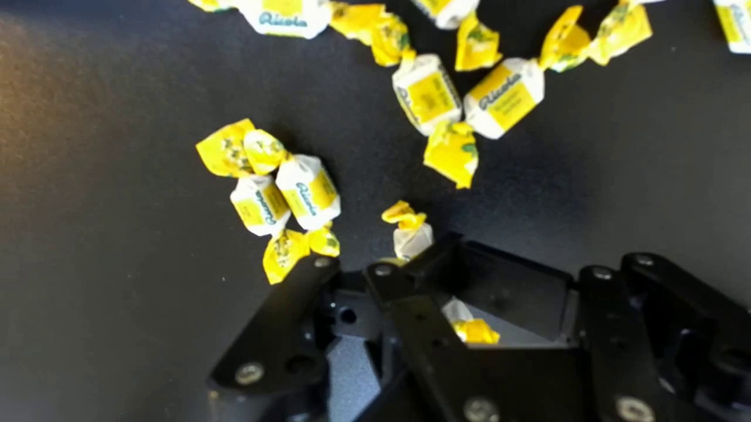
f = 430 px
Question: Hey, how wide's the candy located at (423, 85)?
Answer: About 1.7 cm

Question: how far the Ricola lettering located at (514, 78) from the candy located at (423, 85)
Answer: About 2.6 cm

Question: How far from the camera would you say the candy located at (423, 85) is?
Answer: About 13.0 cm

